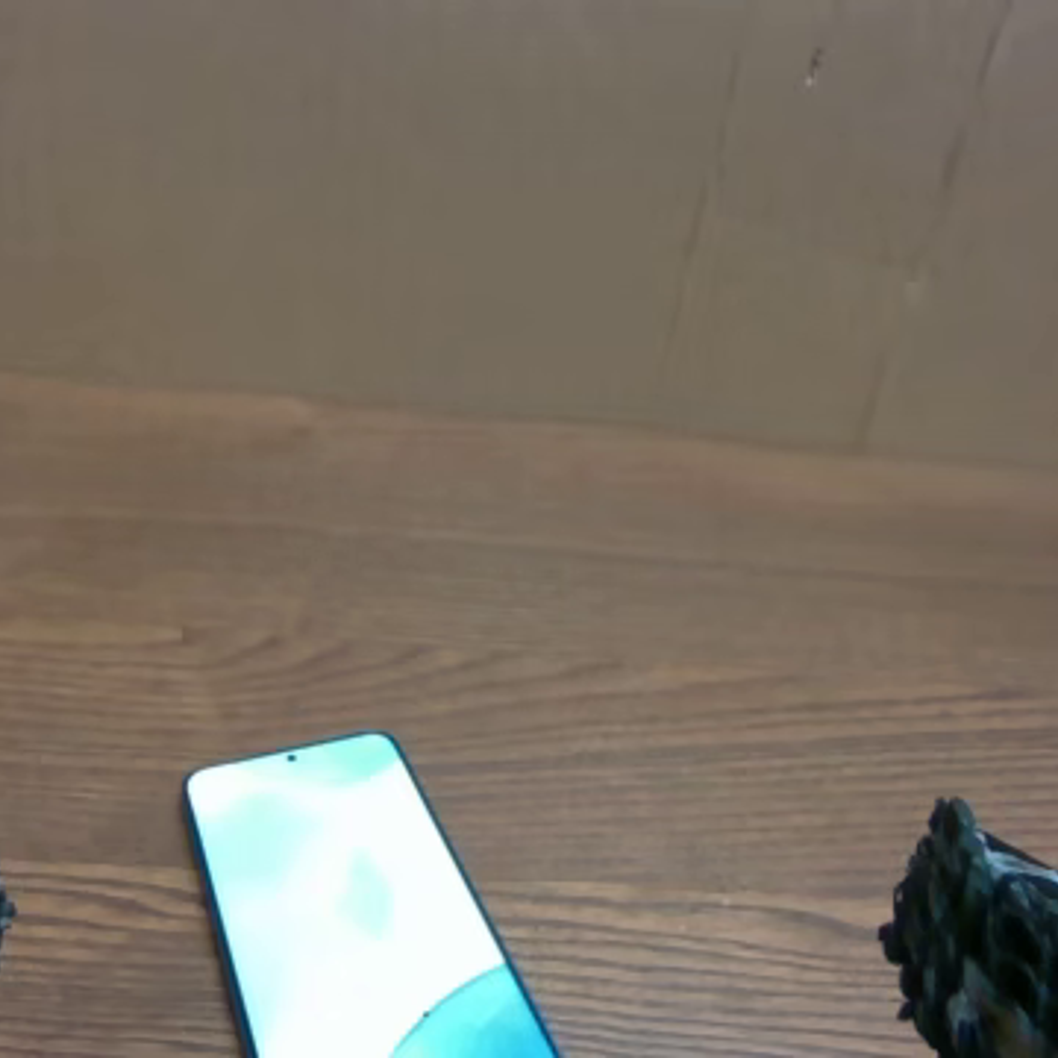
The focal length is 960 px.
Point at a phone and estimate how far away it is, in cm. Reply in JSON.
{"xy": [368, 971], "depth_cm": 26.2}
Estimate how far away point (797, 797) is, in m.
0.352
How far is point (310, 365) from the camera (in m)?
0.606
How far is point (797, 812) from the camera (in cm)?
34.4
